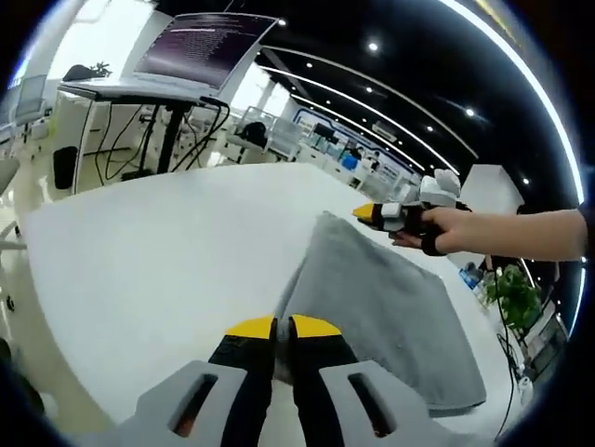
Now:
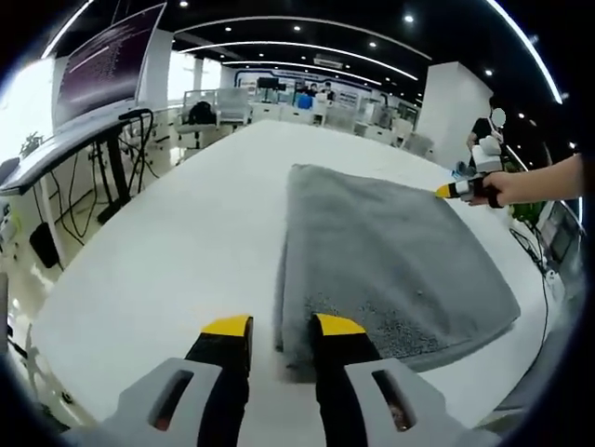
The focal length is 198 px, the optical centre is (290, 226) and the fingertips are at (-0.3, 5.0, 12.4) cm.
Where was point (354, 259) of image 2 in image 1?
[354, 300]
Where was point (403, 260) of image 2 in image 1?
[392, 317]
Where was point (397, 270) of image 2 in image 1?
[385, 322]
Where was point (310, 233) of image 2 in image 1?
[326, 266]
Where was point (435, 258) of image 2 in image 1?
[419, 328]
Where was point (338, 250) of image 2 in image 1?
[343, 288]
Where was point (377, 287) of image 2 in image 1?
[366, 329]
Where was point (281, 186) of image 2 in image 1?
[309, 224]
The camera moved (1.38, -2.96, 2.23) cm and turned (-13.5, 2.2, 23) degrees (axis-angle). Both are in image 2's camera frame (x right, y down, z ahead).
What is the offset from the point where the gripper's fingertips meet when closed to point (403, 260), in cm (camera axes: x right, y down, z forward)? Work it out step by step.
Same point in image 1: (392, 317)
Lens distortion: too large to triangulate
Depth by eye: about 19.1 cm
Right of the camera: about 12.5 cm
Down from the camera: about 3.7 cm
Offset = (right, down, depth) - fingertips = (12.5, 3.7, 19.1) - (-0.3, 5.0, 12.4) = (12.8, -1.3, 6.7) cm
Between the fingers? no
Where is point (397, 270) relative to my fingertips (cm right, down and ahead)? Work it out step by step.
Same point in image 1: (385, 322)
Lens distortion: too large to triangulate
Depth by eye: about 17.8 cm
Right of the camera: about 11.0 cm
Down from the camera: about 4.5 cm
Offset = (right, down, depth) - fingertips = (11.0, 4.5, 17.8) - (-0.3, 5.0, 12.4) = (11.3, -0.5, 5.4) cm
Between the fingers? no
